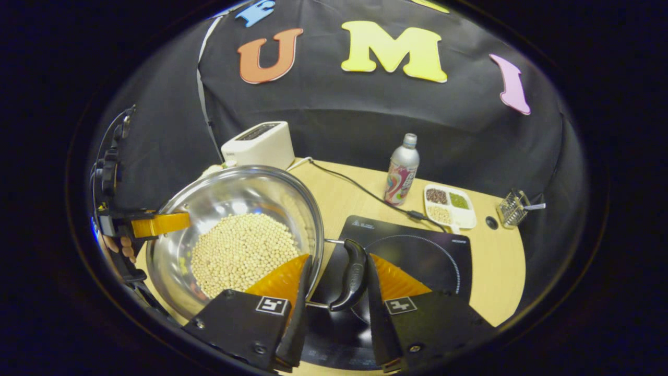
<question>Compared with the black induction cooktop at <417, 250>, is the patterned bottle at <401, 170> farther from the camera? Answer yes or no.</question>
<answer>Yes</answer>
<question>The spot at <458, 112> and the spot at <439, 241>: which of them is farther from the lens?</question>
<answer>The spot at <458, 112></answer>
<question>How much distance separates the camera from the spot at <279, 309>?</question>
<answer>0.059 m</answer>
